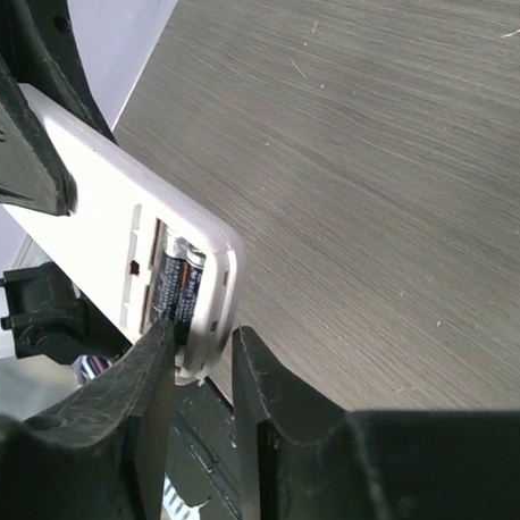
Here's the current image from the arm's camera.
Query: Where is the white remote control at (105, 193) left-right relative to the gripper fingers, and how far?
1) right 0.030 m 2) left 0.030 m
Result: 2
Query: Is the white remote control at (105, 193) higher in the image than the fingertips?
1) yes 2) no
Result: 1
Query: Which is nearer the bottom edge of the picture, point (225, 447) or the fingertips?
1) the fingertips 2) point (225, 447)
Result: 2
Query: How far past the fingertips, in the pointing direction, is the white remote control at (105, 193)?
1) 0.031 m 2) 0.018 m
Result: 1
